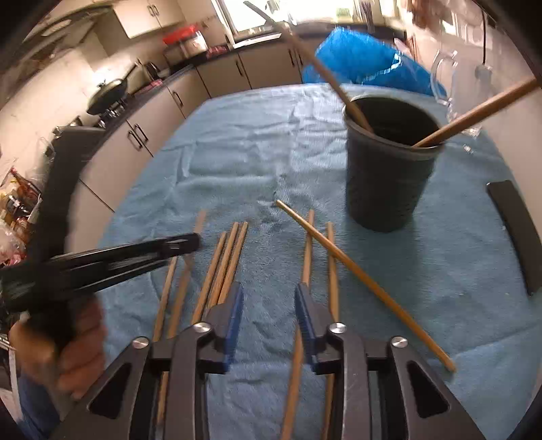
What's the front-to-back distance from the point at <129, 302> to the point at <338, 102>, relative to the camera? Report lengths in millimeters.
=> 110
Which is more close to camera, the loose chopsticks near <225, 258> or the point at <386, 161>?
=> point at <386, 161>
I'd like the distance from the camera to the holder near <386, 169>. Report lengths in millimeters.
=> 116
